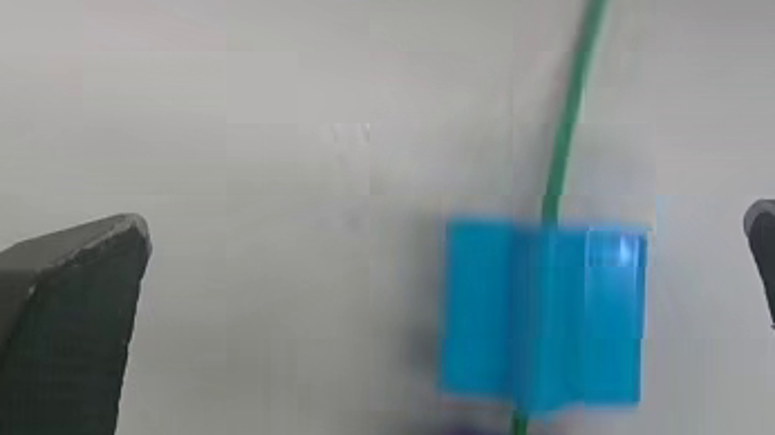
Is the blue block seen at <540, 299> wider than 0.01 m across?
Yes
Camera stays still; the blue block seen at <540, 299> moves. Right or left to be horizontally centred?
left
